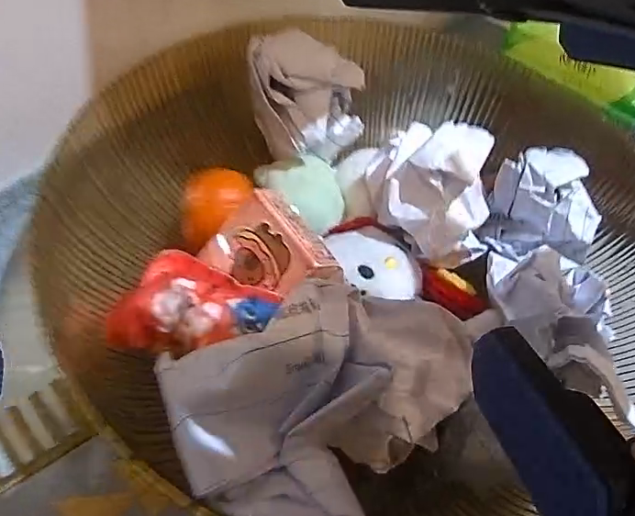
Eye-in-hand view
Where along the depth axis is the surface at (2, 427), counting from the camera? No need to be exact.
18 cm

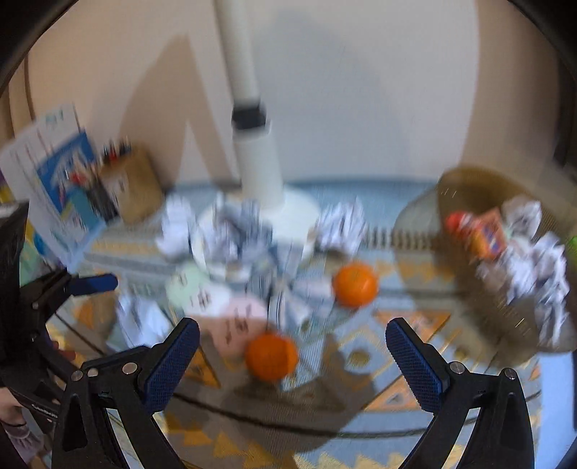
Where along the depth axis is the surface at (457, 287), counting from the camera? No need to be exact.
16 cm

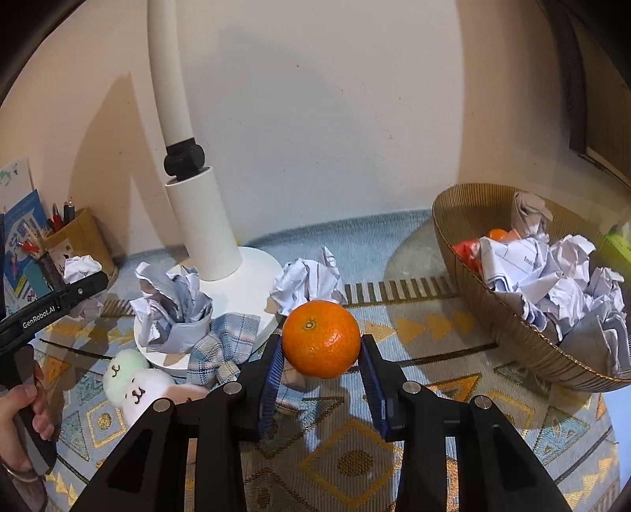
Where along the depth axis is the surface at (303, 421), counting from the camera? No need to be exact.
12 cm

